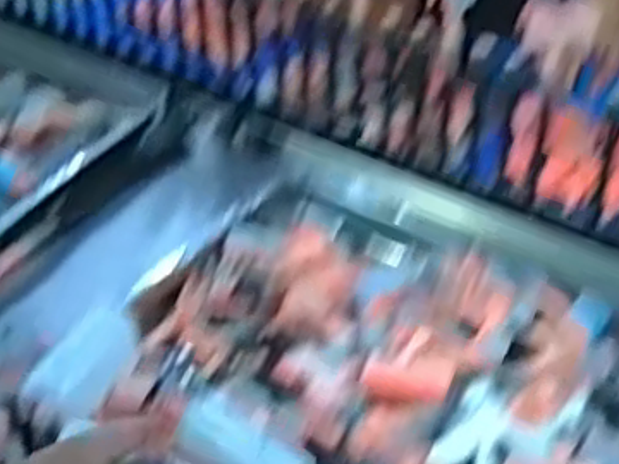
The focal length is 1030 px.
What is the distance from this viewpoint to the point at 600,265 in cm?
108.6

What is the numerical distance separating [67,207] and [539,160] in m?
0.504

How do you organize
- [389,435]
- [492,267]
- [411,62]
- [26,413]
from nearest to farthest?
[26,413], [389,435], [492,267], [411,62]

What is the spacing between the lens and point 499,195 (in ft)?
3.718

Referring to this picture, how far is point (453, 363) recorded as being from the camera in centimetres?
92.5

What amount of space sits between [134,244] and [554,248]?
23.45 inches

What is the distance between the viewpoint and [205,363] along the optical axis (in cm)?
93.4

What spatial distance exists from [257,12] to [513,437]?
0.621 m

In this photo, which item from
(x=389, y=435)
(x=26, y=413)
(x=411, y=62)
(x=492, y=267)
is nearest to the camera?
(x=26, y=413)

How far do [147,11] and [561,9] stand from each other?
1.904 ft

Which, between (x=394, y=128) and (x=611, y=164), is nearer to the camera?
(x=611, y=164)

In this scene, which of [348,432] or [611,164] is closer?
[348,432]

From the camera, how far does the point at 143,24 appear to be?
1.372m

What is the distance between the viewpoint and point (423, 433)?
84.3 centimetres

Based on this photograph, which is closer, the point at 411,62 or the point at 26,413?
the point at 26,413

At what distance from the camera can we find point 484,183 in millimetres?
1152

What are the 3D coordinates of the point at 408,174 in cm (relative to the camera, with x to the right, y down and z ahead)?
(12.3, -7.1, 126.9)

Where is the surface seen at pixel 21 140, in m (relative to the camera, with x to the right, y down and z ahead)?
(-0.330, -0.106, 1.253)

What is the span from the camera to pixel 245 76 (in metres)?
1.303

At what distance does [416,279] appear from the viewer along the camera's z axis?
1.047 meters

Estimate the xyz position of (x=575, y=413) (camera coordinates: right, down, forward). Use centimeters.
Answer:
(22.5, 15.5, 85.5)

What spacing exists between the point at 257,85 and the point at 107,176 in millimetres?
239

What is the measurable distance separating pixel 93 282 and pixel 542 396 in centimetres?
67.9
